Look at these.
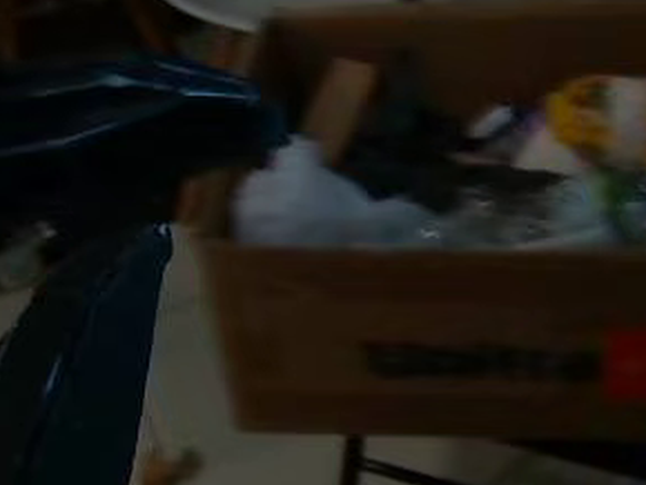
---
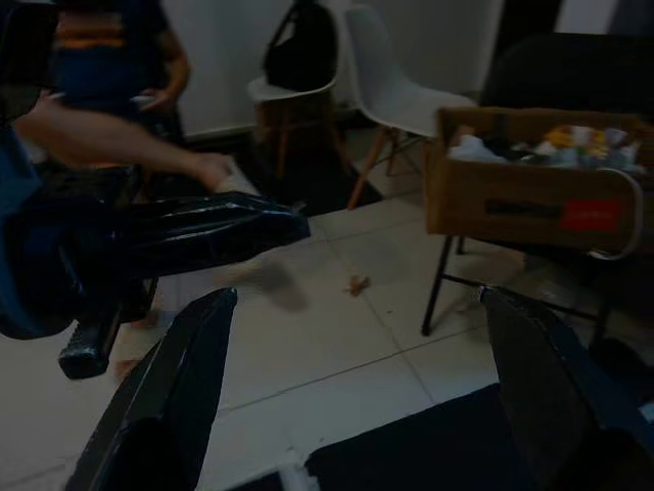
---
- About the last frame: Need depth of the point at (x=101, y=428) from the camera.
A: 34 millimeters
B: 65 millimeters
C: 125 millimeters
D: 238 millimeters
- B
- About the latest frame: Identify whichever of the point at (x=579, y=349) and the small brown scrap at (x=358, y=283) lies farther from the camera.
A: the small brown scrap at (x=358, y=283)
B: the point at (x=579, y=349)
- A
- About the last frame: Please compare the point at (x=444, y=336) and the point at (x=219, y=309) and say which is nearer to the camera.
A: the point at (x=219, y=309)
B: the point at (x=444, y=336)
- A
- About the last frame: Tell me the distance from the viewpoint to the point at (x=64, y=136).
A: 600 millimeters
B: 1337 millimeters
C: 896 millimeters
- C
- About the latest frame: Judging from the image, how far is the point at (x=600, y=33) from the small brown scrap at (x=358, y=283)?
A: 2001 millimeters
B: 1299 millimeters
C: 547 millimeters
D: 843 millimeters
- D
